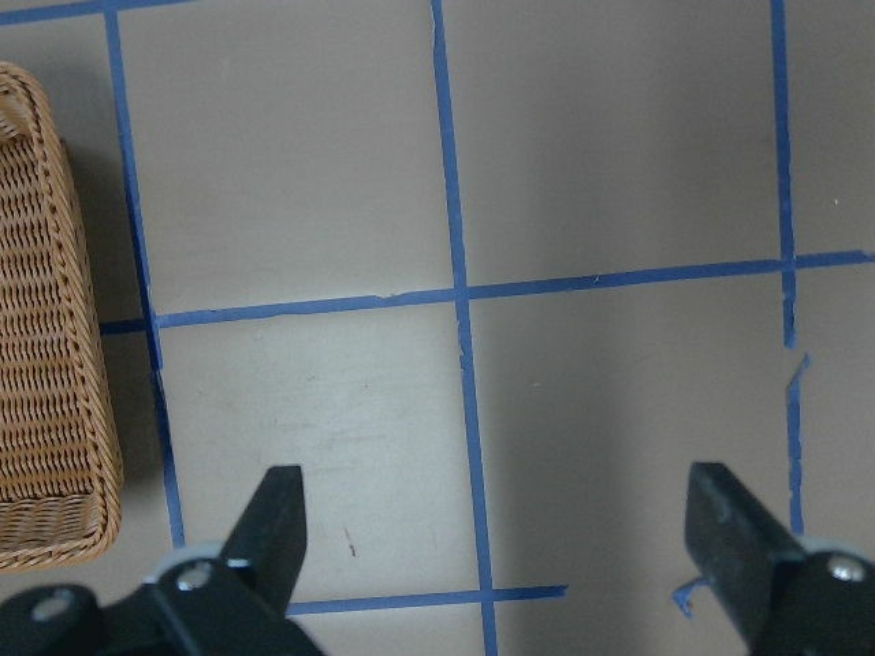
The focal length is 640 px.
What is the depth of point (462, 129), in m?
0.464
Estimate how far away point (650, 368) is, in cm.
47.5
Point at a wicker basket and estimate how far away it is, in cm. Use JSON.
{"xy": [59, 444], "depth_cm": 48.7}
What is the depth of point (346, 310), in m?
0.481
